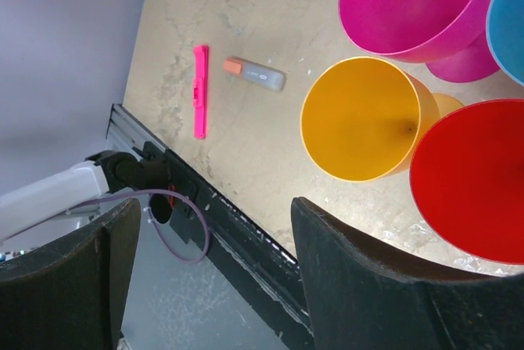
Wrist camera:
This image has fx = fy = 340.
Measured sideways from the fingers, the position of the blue bowl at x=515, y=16 is 160 millimetres to the right.
Along the gripper's pointing direction, the blue bowl lies ahead of the fingertips by 93 millimetres.
